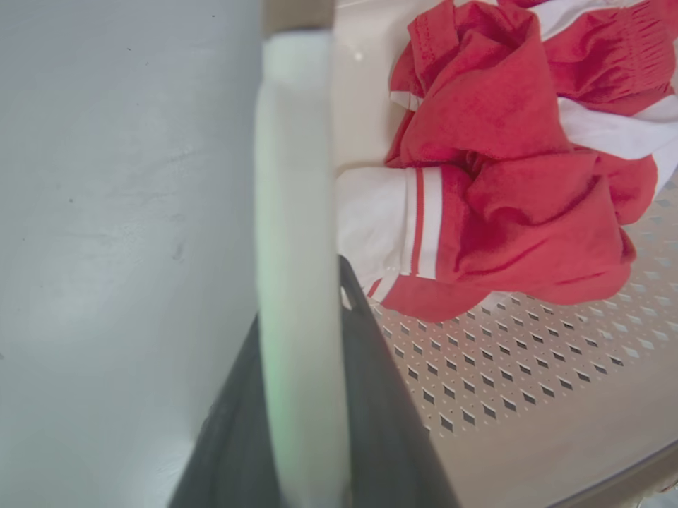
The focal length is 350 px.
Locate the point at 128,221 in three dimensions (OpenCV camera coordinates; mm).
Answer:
(-230, -35, 363)

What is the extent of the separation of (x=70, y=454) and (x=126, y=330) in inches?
9.42

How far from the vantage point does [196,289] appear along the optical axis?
354 mm

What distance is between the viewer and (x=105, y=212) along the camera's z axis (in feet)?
1.162

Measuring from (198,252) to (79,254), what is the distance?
13.2 centimetres

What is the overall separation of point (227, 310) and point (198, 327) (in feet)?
0.107

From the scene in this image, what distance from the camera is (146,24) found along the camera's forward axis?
29.5 centimetres

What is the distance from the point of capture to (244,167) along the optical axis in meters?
0.370

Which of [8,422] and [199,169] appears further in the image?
[8,422]

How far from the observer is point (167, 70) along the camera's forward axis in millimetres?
315

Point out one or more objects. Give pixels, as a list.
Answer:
- white side handle [292, 212]

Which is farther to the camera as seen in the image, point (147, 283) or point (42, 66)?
point (147, 283)

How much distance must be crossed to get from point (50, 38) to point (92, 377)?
386 millimetres

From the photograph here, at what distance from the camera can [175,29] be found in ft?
0.993

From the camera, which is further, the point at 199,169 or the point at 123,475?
the point at 123,475

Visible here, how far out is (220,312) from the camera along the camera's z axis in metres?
0.347

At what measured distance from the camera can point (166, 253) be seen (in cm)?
38.1

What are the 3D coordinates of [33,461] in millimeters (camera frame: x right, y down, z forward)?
(-435, 298, 459)
